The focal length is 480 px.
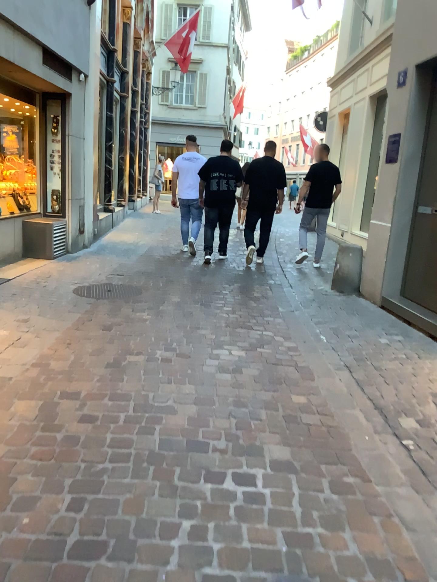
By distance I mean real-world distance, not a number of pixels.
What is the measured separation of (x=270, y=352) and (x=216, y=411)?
112 cm

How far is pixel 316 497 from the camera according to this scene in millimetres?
1955

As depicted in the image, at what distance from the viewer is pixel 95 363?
3.13 metres

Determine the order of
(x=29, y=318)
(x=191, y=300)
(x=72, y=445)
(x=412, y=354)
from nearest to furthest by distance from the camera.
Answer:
(x=72, y=445) → (x=412, y=354) → (x=29, y=318) → (x=191, y=300)

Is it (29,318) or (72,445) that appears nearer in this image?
(72,445)

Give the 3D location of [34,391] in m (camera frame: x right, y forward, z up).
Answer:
(-1.03, 2.72, -0.60)

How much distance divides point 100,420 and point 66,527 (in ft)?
2.50

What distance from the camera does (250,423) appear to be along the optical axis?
252 cm

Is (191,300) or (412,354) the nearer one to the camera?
(412,354)

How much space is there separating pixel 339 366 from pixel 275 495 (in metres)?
1.68

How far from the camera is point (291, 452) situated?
2.27 metres

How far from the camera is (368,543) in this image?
1734 millimetres

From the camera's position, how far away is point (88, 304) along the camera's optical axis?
4430 mm

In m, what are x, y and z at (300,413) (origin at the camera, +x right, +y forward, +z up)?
(0.46, 2.67, -0.71)

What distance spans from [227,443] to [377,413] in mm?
955

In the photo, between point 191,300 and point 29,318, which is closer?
point 29,318

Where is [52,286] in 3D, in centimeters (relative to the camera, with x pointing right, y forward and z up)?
(-169, 497, -2)

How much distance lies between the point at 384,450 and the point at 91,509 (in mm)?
1383

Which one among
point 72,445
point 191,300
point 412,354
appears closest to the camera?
point 72,445

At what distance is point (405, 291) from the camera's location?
181 inches

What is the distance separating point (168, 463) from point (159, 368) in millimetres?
1066

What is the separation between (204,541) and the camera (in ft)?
5.49

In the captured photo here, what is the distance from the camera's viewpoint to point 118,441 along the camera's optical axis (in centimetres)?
225
